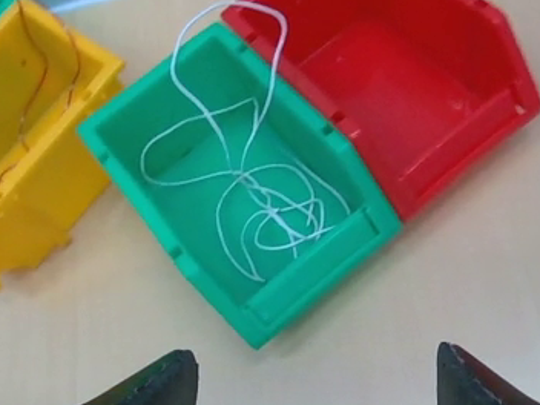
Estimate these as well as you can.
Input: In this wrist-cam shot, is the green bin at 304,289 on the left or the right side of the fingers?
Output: Left!
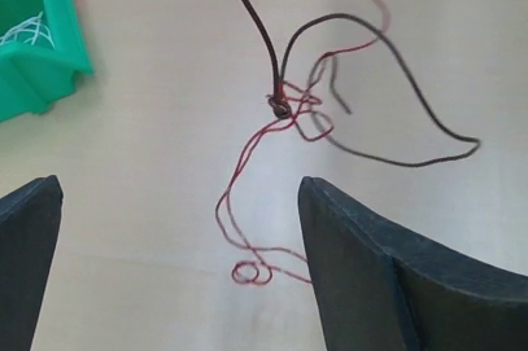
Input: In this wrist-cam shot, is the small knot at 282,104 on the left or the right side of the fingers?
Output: Right!
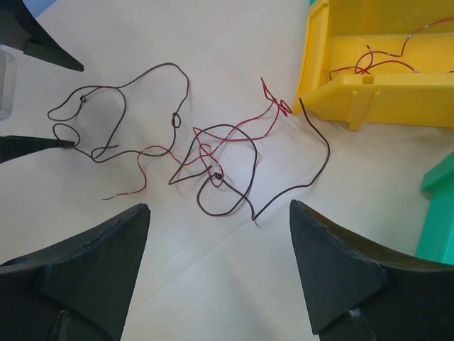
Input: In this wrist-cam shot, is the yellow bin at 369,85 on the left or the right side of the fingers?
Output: Right!
